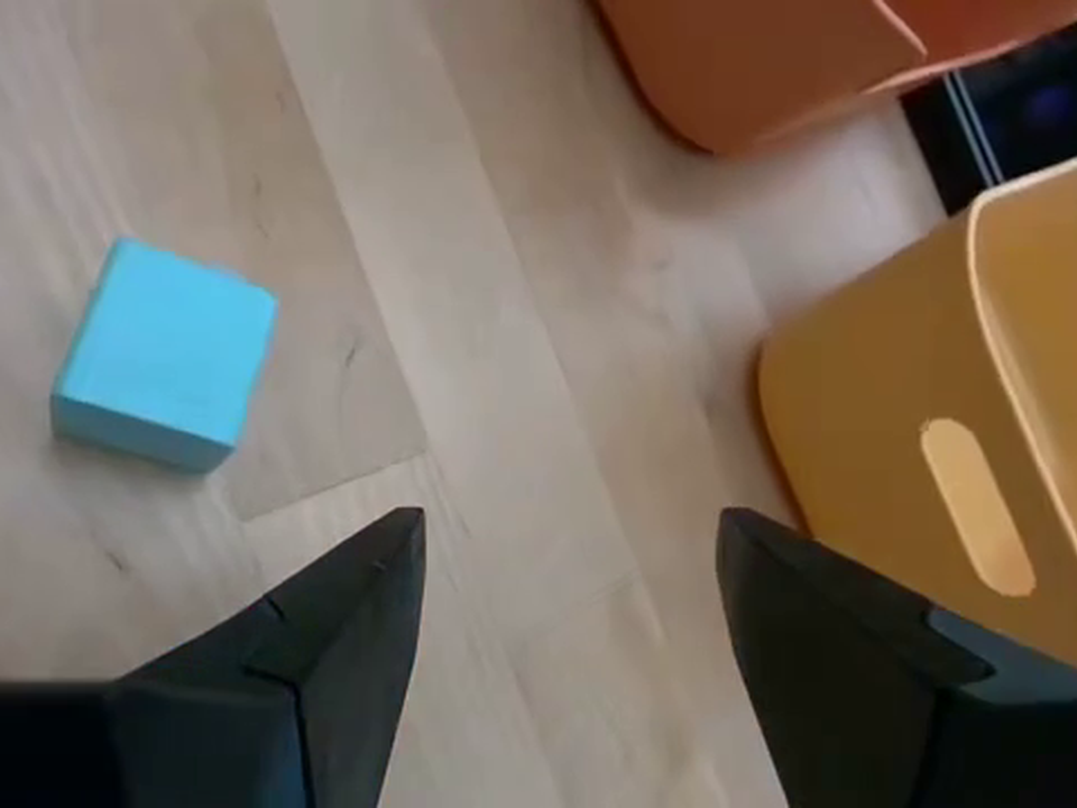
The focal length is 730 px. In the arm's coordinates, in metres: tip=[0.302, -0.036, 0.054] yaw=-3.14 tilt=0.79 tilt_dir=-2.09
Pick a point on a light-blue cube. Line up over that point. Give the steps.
Light-blue cube: pixel (155, 380)
Going straight down, the gripper lands at: (414, 569)
Offset right in the image ≈ -0.059 m
Offset up in the image ≈ 0.025 m
Image right, in the arm's axes = (cos(yaw), sin(yaw)) = (cos(-3.14), sin(-3.14)) = (-1.000, -0.002)
Image up, in the arm's axes = (-sin(yaw), cos(yaw)) = (0.002, -1.000)
Move = offset right × image right + offset up × image up = -0.059 × (-1.000, -0.002) + 0.025 × (0.002, -1.000) = (0.059, -0.025) m
Target = tip + move = (0.302, -0.036) + (0.059, -0.025) = (0.361, -0.061) m
Distance to move = √(0.059² + (-0.025)²) = 0.064 m
Already lined up (within 0.02 m)? 0.064 ≥ 0.02, so no
